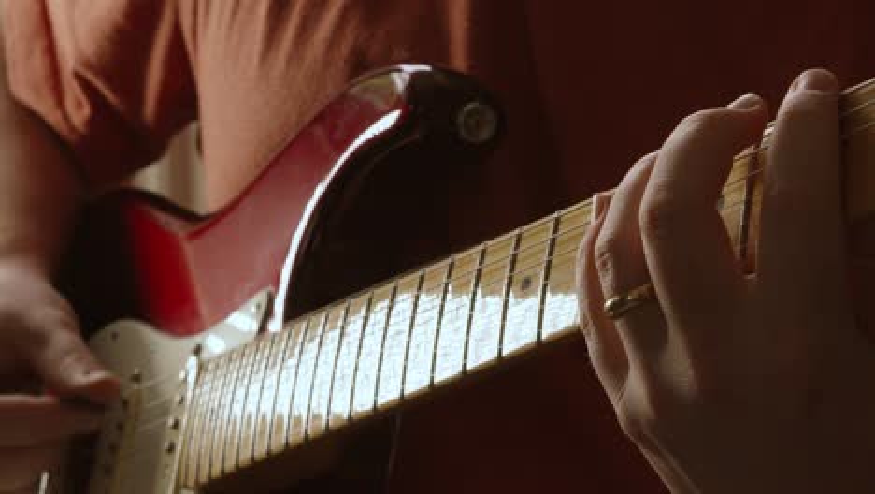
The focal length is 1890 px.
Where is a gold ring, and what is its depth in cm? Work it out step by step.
Location: (629, 300)
Endpoints: (604, 313), (655, 290)
Size in pixels = sqrt((655 - 604)^2 + (313 - 290)^2) = 56 px
Real size ≈ 2.0 cm
Depth = focal length * real size / size in pixels = 1890 * 2.0 / 56 = 67.5 cm
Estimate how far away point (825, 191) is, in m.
0.641
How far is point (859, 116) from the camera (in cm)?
64.4
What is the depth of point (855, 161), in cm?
64.2
